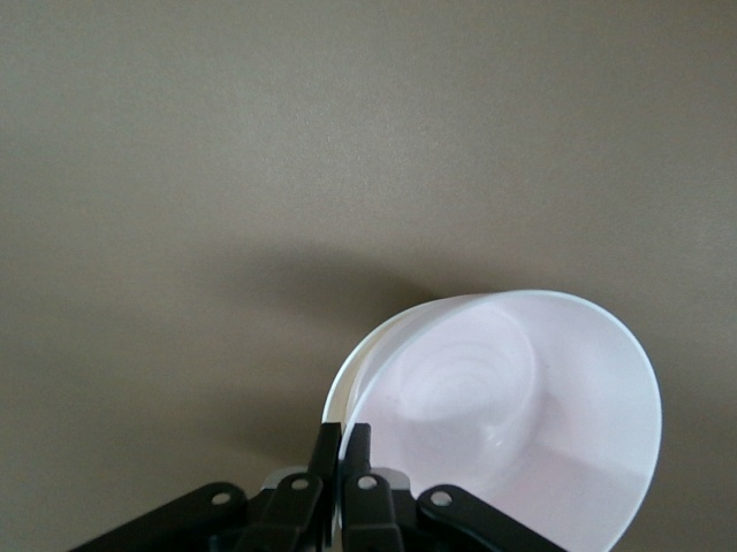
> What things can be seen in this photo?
White round containers, black gripper, grey-brown surface
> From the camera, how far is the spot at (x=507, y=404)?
Roughly 8.4 inches
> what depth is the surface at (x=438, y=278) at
Roughly 9.0 inches
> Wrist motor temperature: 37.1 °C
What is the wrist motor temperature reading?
37.1 °C
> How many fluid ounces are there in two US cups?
There are 16 US fluid ounces in two US cups.
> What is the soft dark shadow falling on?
A plain grey-brown surface
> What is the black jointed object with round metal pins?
A gripper
